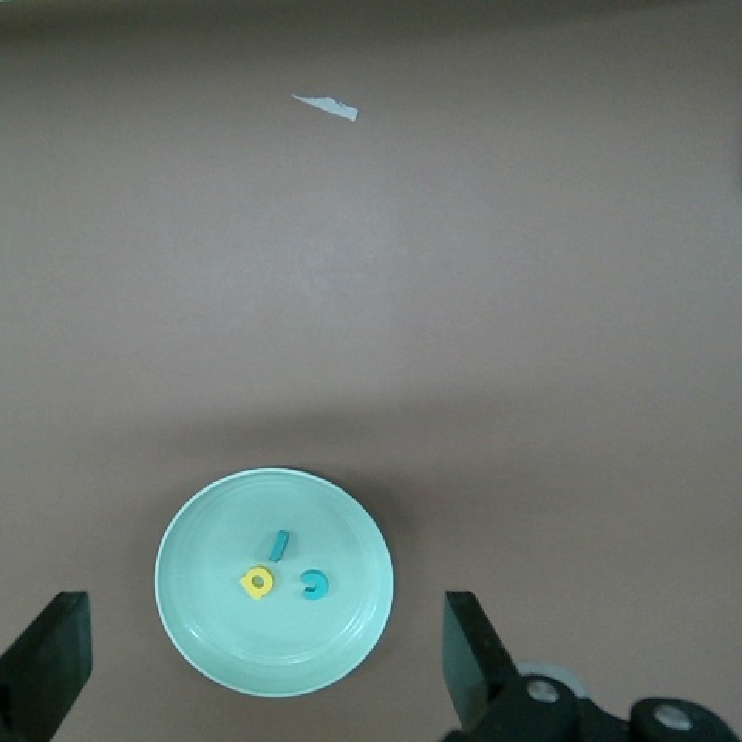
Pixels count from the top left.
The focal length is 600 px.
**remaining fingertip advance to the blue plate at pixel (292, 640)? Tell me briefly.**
About 33.9 cm, forward only.

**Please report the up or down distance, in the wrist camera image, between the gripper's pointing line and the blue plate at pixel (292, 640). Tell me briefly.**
Move 19.7 cm down.

